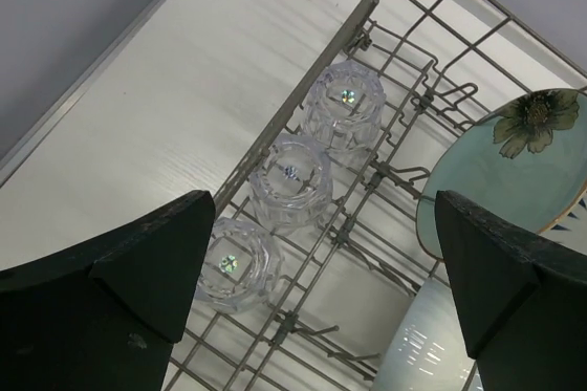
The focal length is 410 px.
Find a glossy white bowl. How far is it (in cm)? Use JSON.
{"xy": [427, 365], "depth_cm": 33.3}
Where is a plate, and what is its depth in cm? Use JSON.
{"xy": [525, 163], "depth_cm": 37.1}
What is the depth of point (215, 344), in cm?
40.3
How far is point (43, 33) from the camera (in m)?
0.36
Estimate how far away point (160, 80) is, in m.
0.45
